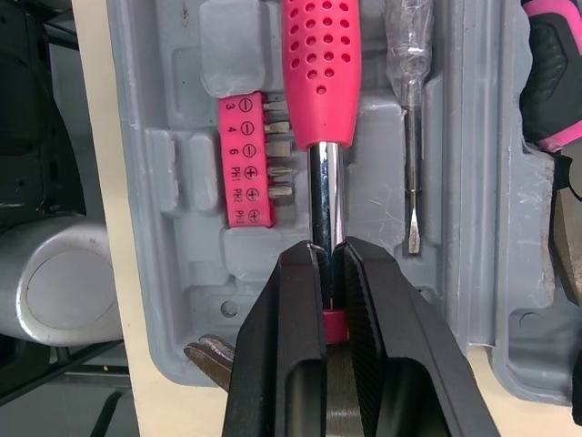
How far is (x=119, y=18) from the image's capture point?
12.3 centimetres

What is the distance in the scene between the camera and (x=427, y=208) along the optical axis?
0.402ft

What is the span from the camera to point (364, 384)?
70 mm

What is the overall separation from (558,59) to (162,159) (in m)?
0.134

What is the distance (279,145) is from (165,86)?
0.051 m

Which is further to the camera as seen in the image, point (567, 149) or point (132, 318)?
point (132, 318)

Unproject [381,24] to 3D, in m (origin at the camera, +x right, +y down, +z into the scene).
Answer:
(0.030, -0.066, 0.120)

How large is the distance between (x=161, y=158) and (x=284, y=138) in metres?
0.047

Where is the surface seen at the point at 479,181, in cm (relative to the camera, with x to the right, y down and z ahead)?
(6.1, -1.3, 11.5)

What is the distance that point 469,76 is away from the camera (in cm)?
11.0

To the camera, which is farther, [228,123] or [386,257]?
[228,123]

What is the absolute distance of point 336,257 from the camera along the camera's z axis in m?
0.098

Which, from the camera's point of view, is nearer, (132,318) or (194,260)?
(194,260)

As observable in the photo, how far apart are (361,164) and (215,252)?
0.216 ft

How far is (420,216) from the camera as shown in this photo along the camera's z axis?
124 millimetres

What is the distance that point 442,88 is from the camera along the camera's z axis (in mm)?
115

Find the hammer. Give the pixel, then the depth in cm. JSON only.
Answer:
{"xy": [320, 64], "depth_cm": 9.6}

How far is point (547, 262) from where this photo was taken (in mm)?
119
